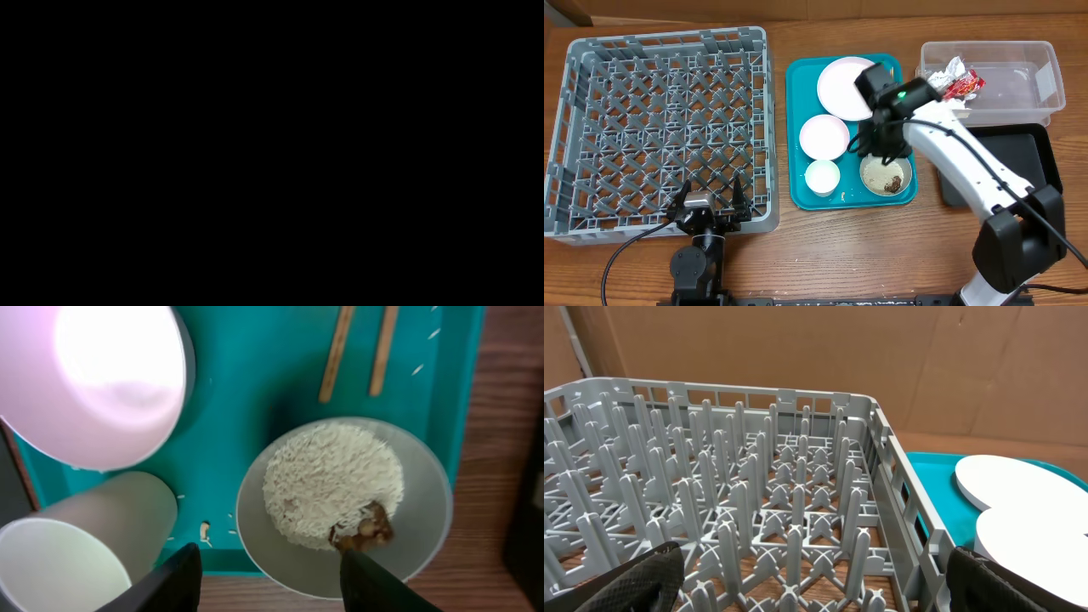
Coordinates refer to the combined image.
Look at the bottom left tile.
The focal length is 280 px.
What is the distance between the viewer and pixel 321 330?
16.6cm

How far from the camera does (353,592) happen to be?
81 mm

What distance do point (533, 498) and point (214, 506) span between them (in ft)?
0.722

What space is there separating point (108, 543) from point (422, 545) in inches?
6.98

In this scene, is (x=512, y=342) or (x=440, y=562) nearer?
(x=512, y=342)

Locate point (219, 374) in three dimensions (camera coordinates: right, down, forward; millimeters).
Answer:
(-33, -55, 181)

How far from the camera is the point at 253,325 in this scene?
0.169 metres

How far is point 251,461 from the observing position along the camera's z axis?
0.200 metres

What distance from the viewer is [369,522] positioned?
0.601ft

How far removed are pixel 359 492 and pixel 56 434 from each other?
196mm

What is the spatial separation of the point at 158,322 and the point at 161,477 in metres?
0.108

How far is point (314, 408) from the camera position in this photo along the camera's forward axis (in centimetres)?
18.2

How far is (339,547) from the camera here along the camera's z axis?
19.2 centimetres

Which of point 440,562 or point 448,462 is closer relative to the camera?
point 448,462

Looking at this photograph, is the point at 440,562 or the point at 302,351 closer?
the point at 302,351

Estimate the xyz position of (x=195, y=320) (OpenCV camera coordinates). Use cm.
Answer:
(-4.7, -8.5, 17.1)

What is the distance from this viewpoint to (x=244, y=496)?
7.18 inches
